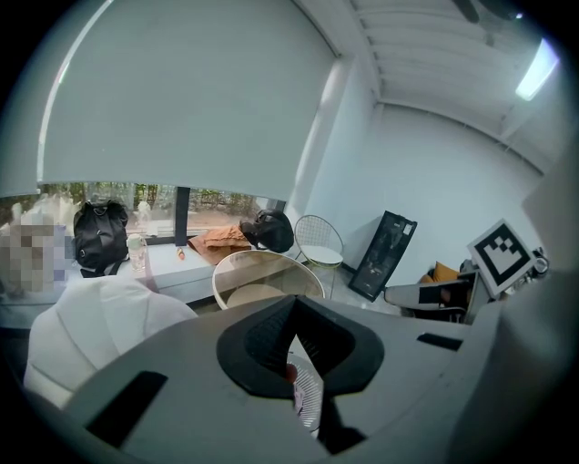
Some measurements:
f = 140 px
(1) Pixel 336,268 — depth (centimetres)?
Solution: 200.1 centimetres
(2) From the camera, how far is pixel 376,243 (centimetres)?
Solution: 142.0 centimetres
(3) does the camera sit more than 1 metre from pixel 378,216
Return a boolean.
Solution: true
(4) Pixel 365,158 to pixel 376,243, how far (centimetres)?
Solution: 120.8 centimetres
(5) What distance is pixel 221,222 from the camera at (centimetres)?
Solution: 117.7 centimetres
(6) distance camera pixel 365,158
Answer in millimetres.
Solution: 1649 millimetres
